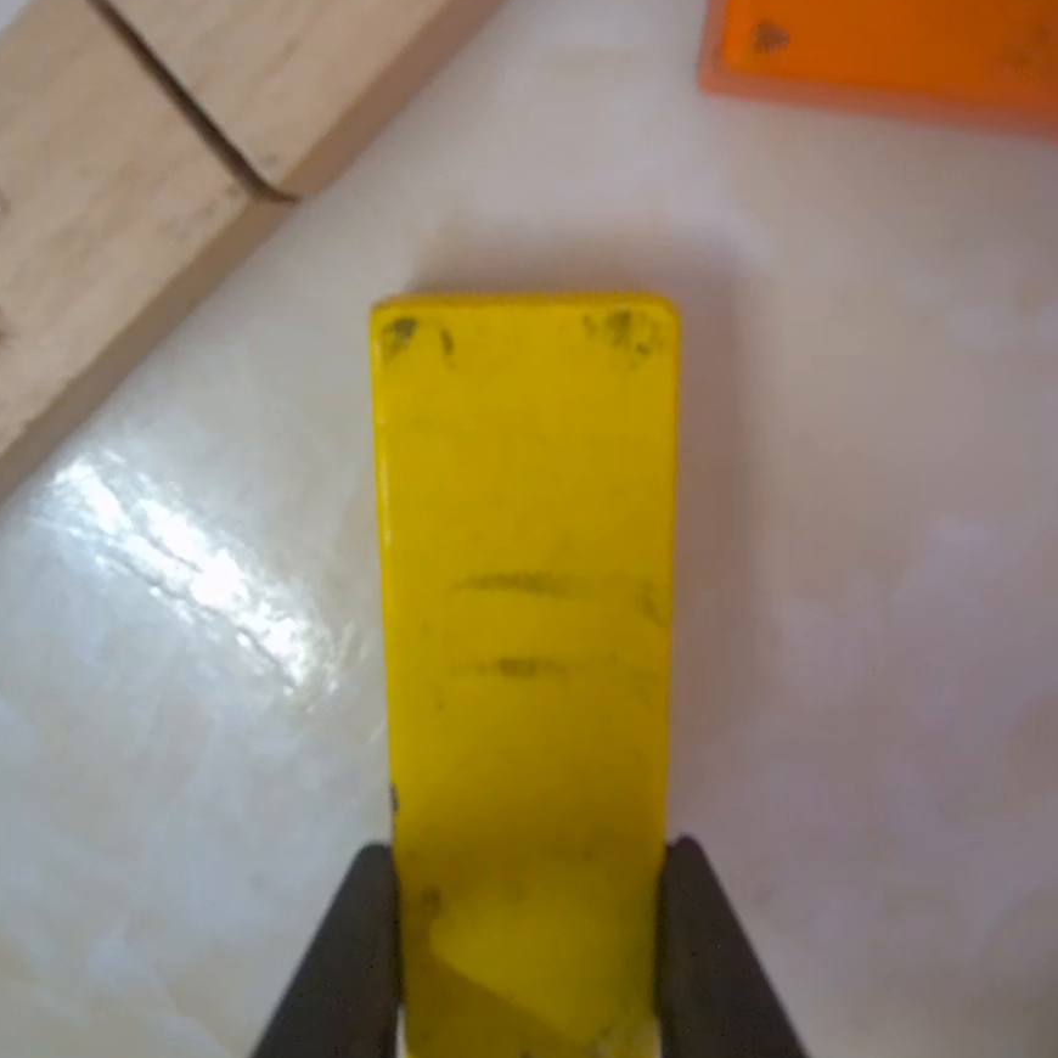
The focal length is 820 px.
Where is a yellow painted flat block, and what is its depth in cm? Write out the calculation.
Position in the image: (527, 602)
Endpoints: (388, 713), (669, 713)
Apparent size = 669 - 388 = 281 px
Real size ≈ 2.9 cm
Distance = focal length * real size / apparent size = 820 * 2.9 / 281 = 8.5 cm
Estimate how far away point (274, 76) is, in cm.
7.2
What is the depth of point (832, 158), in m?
0.085
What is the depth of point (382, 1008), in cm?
8.1
